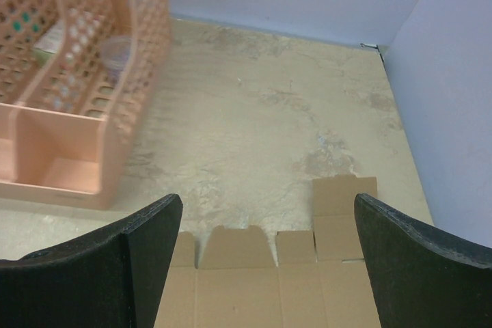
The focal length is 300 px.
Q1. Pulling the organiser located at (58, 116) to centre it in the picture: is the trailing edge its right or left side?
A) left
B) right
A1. A)

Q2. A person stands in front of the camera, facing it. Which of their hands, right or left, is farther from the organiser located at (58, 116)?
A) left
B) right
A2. A)

